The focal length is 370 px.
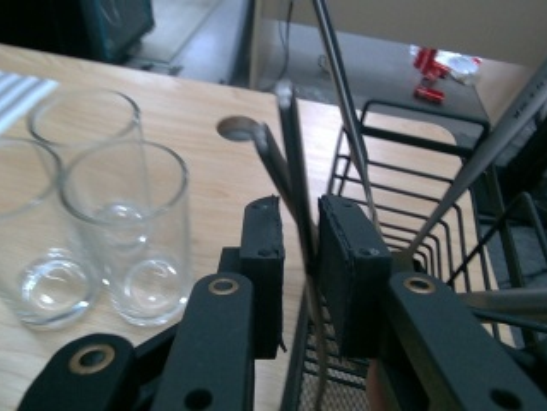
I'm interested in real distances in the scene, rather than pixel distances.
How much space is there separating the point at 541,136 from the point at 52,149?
1450mm

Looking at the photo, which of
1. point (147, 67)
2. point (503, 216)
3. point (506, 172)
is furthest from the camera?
point (147, 67)

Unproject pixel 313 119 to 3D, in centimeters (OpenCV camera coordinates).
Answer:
(4.8, -10.3, 44.2)

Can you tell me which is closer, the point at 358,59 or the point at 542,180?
the point at 542,180

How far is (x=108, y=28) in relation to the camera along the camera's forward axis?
5.138 ft

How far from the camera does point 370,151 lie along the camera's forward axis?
40.7 centimetres

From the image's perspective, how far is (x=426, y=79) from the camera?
6.547 feet

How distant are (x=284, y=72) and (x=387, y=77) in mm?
564

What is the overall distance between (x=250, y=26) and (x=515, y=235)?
1.316 m

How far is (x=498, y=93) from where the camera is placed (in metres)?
1.784

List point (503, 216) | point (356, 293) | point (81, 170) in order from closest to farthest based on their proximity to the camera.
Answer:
point (356, 293), point (503, 216), point (81, 170)

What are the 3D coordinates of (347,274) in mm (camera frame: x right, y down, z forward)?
(15, 14, 75)

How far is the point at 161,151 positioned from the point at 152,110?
23.7 cm

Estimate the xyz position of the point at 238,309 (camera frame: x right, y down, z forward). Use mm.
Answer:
(-6, 18, 64)

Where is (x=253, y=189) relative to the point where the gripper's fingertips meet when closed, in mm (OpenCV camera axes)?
(-26, -22, 237)

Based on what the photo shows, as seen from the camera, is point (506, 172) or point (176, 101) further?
point (506, 172)

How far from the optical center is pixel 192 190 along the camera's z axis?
0.339 meters

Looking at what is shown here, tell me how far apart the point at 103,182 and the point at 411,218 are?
0.851 feet

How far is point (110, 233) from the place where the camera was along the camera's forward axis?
0.174m

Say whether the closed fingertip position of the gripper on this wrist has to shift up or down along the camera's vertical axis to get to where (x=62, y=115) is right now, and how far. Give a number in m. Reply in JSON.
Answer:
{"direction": "up", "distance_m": 0.064}

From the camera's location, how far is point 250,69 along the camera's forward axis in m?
1.760

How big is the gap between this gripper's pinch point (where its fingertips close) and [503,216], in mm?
110

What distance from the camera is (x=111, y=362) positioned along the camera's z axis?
0.054 meters

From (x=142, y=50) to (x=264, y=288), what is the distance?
210.7 centimetres

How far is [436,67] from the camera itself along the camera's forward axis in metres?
2.058

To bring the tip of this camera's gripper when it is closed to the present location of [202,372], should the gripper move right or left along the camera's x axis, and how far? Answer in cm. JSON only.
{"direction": "left", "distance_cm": 1.7}

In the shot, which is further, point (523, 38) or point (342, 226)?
point (523, 38)
